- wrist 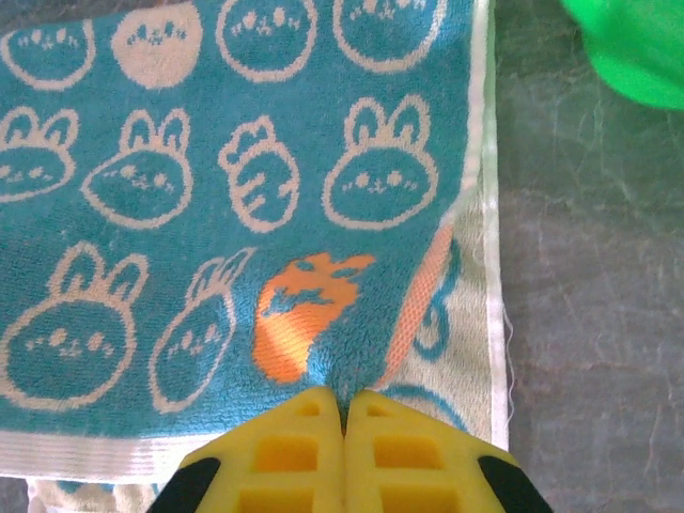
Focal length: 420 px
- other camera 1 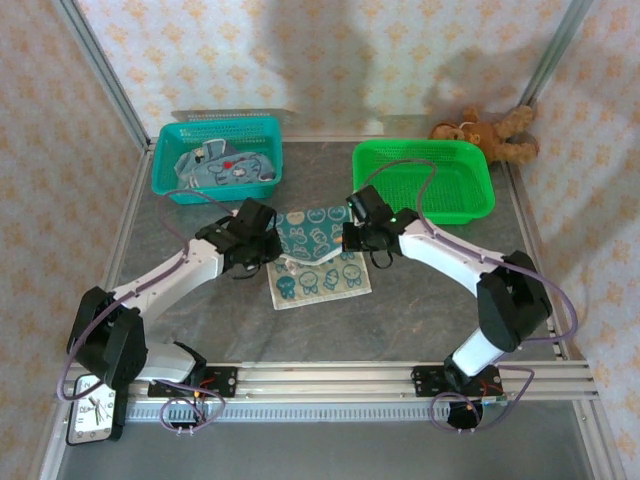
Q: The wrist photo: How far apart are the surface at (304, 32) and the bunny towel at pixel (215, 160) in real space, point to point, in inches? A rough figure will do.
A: ~3 inches
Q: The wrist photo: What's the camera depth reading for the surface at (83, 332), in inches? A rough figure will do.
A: ~7 inches
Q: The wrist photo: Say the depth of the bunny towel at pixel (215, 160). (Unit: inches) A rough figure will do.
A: ~8 inches
